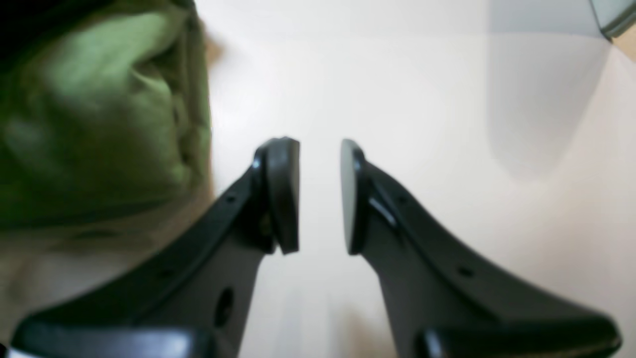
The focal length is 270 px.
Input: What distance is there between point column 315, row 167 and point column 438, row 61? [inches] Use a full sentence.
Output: The distance separating point column 315, row 167 and point column 438, row 61 is roughly 6.3 inches.
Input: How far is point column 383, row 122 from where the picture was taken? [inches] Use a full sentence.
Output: Point column 383, row 122 lies at roughly 8.8 inches from the camera.
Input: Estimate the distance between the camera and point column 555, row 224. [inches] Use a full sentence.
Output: The picture puts point column 555, row 224 at a depth of 8.9 inches.
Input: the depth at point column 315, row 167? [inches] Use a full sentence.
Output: Seen from the camera, point column 315, row 167 lies at a depth of 8.0 inches.
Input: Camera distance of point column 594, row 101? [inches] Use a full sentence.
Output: From the lens, point column 594, row 101 is about 10.8 inches away.
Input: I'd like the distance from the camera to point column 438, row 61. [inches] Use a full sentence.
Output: As far as I can tell, point column 438, row 61 is 9.9 inches from the camera.
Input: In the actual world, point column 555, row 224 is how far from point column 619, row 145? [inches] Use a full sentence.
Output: The real-world distance between point column 555, row 224 and point column 619, row 145 is approximately 5.1 inches.
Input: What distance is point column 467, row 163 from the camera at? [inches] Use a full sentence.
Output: The camera sees point column 467, row 163 at a depth of 9.0 inches.
